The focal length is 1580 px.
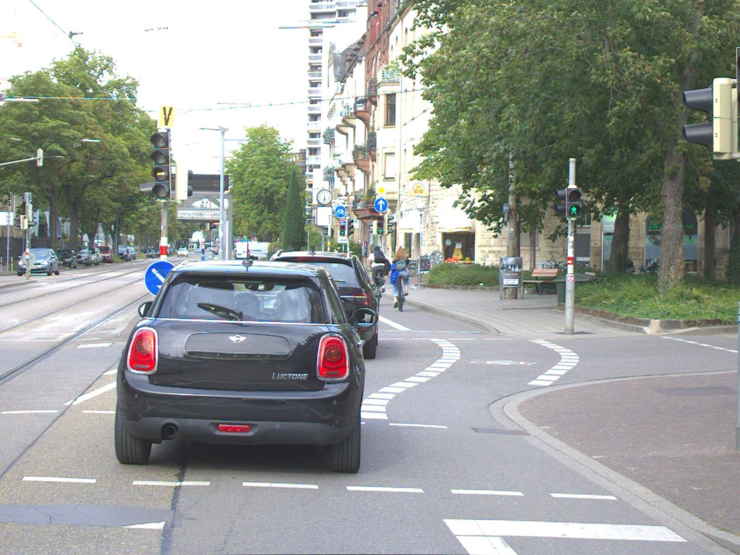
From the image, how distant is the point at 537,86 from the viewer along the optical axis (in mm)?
34131

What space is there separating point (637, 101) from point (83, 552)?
29733mm

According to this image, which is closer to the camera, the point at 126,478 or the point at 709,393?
the point at 126,478

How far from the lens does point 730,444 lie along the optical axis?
1313cm

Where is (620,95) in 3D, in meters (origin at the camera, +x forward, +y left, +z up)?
(33.64, -5.30, 3.81)

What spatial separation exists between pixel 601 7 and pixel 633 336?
6773mm

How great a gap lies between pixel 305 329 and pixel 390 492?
46.5 inches

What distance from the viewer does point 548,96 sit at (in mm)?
33135

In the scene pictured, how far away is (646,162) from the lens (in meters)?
34.2

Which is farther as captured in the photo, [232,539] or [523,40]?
[523,40]

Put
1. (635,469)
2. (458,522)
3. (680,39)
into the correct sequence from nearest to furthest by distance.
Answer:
(458,522), (635,469), (680,39)

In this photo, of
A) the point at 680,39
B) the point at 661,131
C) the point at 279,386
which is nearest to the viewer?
the point at 279,386

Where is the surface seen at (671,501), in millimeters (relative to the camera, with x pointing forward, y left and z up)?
(10538, -1998, -1470)

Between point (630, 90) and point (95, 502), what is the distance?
1016 inches

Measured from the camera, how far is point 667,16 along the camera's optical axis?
1233 inches

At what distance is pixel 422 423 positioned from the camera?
47.7 feet

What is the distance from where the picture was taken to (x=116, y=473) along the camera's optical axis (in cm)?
1051

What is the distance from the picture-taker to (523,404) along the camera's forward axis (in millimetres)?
17091

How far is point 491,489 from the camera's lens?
10711 millimetres

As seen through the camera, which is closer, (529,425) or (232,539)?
(232,539)

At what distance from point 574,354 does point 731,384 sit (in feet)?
15.8

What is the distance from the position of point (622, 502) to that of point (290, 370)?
91.5 inches

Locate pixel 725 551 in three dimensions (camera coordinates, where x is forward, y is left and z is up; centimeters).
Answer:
(881, -197, -150)
